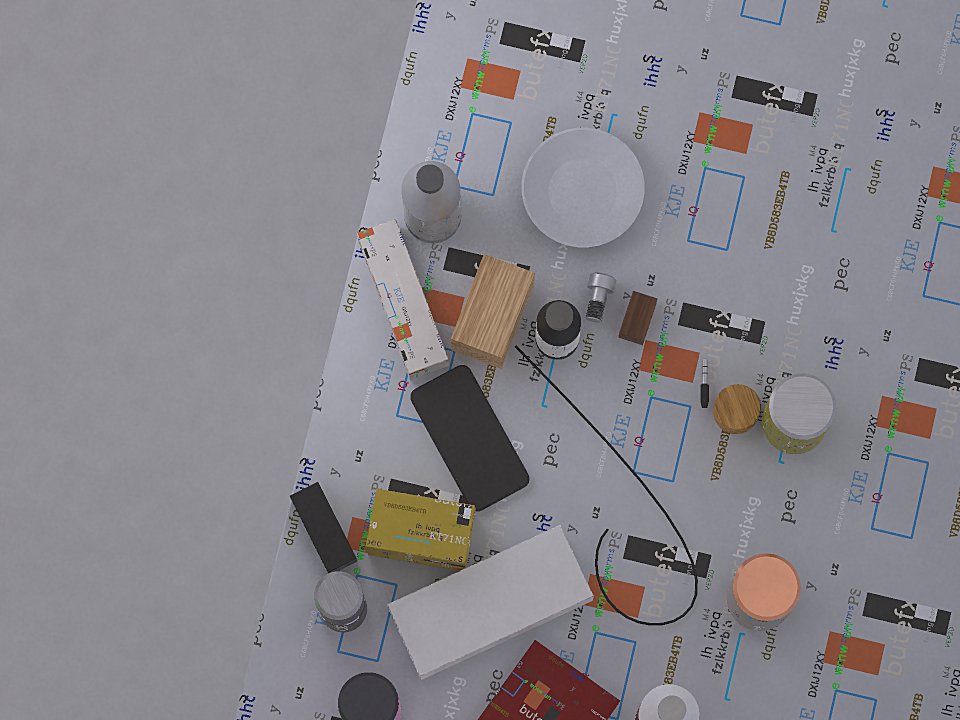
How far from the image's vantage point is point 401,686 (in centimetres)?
374.3

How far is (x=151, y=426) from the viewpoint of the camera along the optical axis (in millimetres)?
4627

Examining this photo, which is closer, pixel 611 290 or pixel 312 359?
pixel 611 290

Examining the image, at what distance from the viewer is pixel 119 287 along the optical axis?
466.4cm

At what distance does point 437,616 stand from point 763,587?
1.190 feet

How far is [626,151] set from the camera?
383.3cm

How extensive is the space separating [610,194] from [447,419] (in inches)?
12.66

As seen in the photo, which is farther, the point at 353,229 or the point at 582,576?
the point at 353,229

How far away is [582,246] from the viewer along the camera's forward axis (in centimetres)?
381.2

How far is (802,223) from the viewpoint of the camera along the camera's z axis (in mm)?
3840

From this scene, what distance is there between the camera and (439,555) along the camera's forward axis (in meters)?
3.69

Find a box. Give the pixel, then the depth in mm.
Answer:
[420,530], 3700 mm

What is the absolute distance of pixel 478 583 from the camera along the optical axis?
12.203 ft

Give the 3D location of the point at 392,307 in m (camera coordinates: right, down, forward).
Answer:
(-0.099, -0.059, 3.783)

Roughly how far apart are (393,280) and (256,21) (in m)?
1.05

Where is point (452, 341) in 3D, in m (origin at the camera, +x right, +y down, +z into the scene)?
(-0.031, -0.021, 3.759)

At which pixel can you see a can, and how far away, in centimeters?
[763,592], 365.0 centimeters

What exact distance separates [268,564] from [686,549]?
0.98 m
